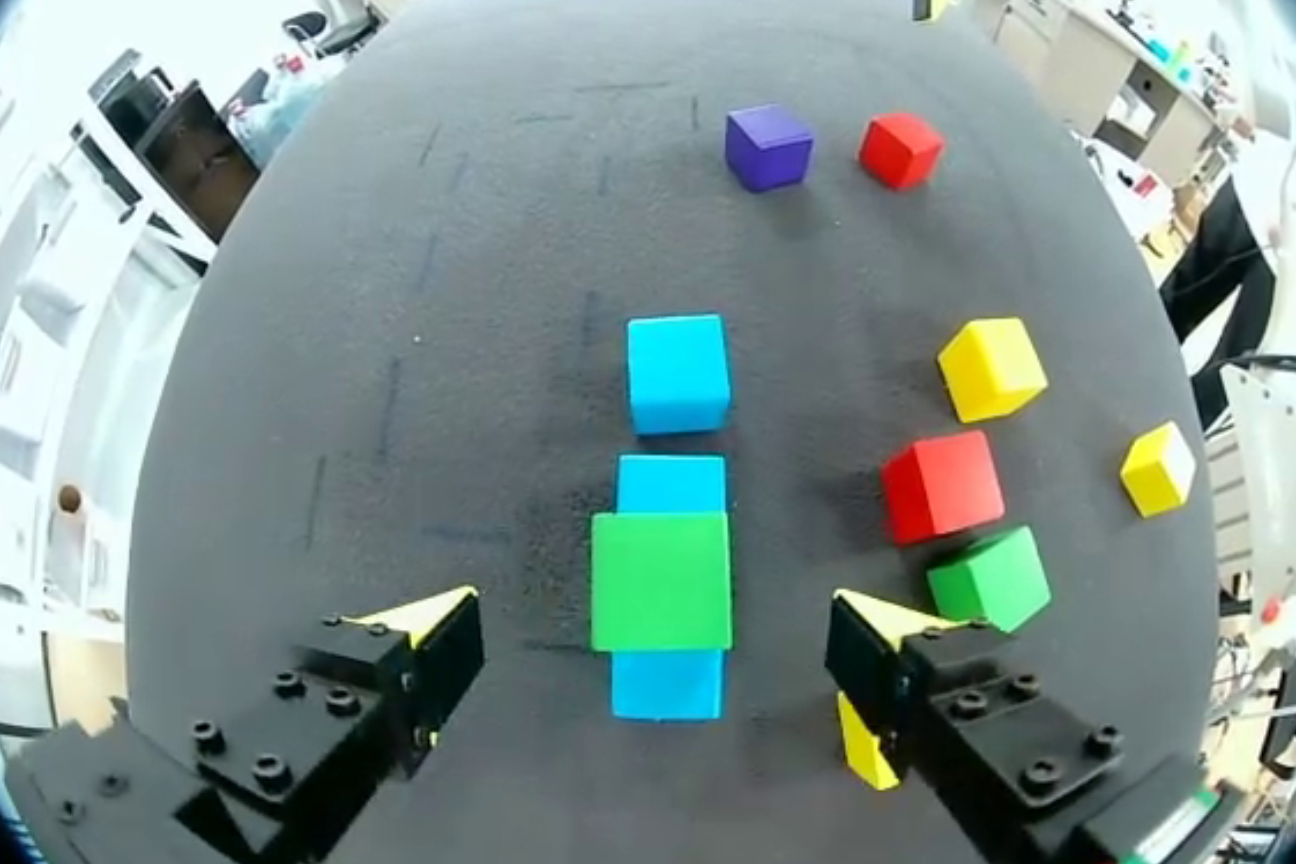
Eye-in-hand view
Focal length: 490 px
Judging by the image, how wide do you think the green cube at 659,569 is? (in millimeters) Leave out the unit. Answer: 30
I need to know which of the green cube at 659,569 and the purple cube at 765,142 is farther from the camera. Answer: purple cube
